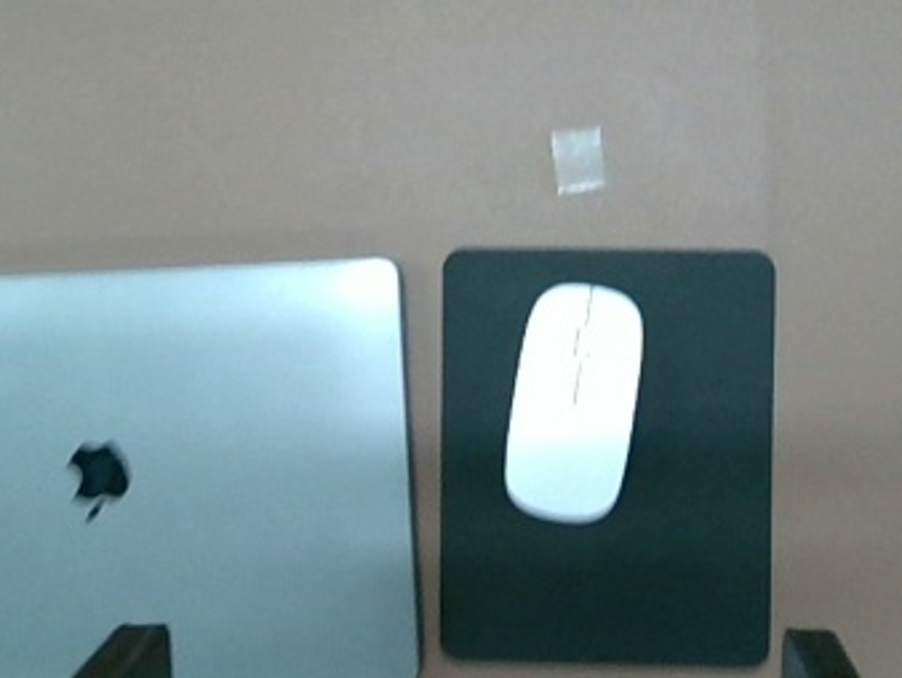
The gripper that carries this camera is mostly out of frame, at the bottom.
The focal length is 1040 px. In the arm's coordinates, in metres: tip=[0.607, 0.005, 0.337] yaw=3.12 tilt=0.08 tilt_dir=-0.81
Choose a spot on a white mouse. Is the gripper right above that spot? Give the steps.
White mouse: pixel (580, 356)
Spot straight below the gripper: (565, 366)
Gap right in the picture ≈ 0.007 m
Gap up in the picture ≈ 0.005 m
Picture right, in the arm's axes = (cos(yaw), sin(yaw)) = (cos(3.12), sin(3.12)) = (-1.000, 0.022)
Picture up, in the arm's axes = (-sin(yaw), cos(yaw)) = (-0.022, -1.000)
Move = gap right × picture right + gap up × picture up = 0.007 × (-1.000, 0.022) + 0.005 × (-0.022, -1.000) = (-0.007, -0.005) m
Target = tip + move = (0.607, 0.005) + (-0.007, -0.005) = (0.600, 0.000) m
Length of the move = √((-0.007)² + (-0.005)²) = 0.009 m
Lined up (within 0.02 m)? 0.009 < 0.02, so yes
